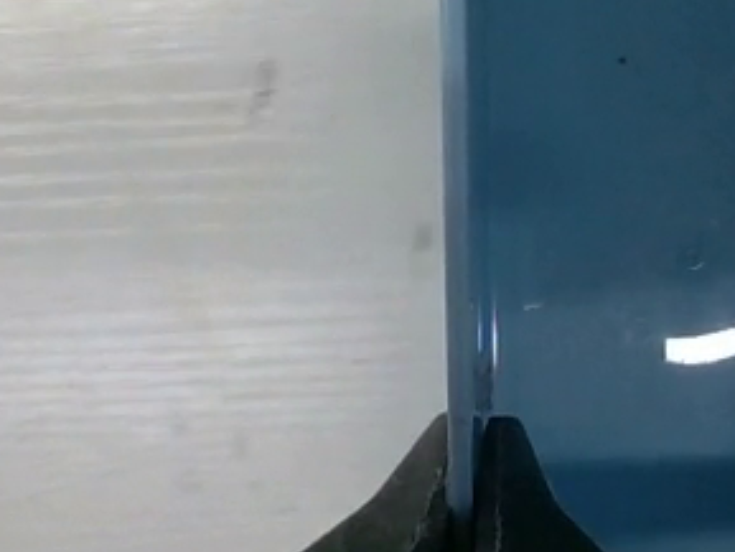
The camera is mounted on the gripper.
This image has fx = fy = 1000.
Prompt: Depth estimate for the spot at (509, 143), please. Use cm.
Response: about 16.1 cm

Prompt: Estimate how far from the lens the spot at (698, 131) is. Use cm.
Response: about 15.7 cm

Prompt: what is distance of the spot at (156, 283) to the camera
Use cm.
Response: about 17.8 cm

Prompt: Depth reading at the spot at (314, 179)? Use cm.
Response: about 16.8 cm

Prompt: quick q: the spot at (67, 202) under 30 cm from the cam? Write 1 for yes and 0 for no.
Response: 1

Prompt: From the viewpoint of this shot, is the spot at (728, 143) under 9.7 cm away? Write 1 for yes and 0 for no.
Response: 0

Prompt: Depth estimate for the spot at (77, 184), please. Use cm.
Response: about 17.1 cm

